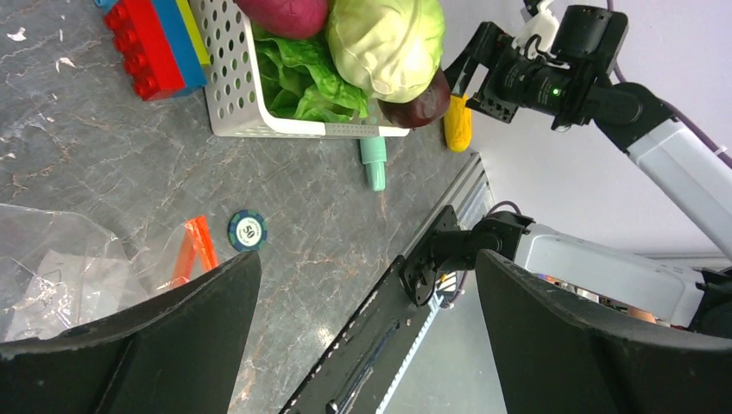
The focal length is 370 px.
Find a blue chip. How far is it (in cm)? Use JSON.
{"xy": [248, 224], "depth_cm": 34.2}
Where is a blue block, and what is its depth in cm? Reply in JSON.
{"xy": [173, 25], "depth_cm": 27.5}
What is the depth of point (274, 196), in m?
0.372
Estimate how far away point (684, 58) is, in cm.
56.8
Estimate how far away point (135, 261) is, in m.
0.267
